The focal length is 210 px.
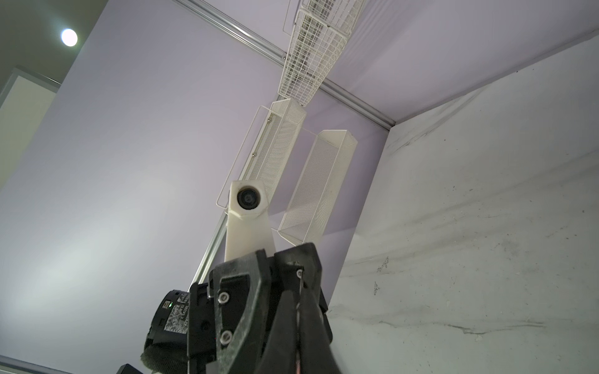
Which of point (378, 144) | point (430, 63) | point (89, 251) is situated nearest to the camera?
point (430, 63)

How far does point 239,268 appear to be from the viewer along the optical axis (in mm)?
122

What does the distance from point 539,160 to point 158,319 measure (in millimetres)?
515

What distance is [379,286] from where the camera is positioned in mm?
490

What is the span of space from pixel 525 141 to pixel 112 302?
3.177ft

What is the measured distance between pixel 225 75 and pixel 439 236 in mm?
680

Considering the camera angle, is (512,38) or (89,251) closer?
(512,38)

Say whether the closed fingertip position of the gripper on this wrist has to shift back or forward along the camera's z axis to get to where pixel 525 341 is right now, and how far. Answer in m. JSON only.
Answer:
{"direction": "forward", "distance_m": 0.153}

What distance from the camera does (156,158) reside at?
1.980 ft

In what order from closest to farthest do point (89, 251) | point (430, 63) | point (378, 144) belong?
point (430, 63), point (89, 251), point (378, 144)

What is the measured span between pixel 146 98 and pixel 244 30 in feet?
1.124

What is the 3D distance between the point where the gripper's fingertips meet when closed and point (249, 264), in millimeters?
30

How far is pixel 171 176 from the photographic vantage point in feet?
2.001

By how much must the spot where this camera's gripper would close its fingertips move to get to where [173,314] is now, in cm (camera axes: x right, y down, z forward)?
(-11.5, 6.9, 10.5)

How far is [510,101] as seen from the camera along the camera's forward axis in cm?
37.8

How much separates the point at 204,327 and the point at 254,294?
0.084 metres

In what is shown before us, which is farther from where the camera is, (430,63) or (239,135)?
(239,135)

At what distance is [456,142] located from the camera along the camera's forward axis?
0.452 m

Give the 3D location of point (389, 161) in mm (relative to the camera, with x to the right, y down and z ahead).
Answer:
(293, -58, 658)

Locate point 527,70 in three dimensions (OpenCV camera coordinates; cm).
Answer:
(41.2, -18.4, 37.3)

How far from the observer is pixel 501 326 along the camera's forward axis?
0.271 meters

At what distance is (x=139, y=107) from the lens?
0.598 meters

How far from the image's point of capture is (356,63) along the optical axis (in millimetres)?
593

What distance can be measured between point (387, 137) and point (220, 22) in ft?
2.069

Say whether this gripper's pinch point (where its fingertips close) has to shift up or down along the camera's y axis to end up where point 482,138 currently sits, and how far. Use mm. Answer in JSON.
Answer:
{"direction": "up", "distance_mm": 126}

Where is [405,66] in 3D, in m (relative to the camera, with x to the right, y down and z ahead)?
(0.276, -0.272, 0.531)
